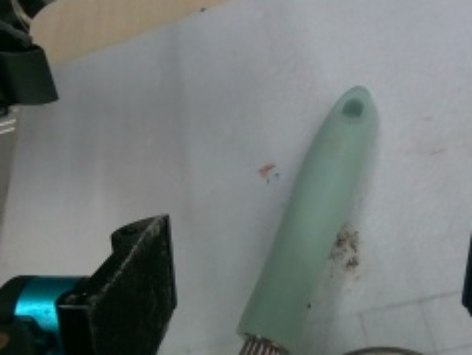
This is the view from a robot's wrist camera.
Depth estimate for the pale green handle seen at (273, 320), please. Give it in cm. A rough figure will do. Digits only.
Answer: 15
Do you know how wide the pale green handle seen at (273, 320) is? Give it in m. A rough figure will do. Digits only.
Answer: 0.02
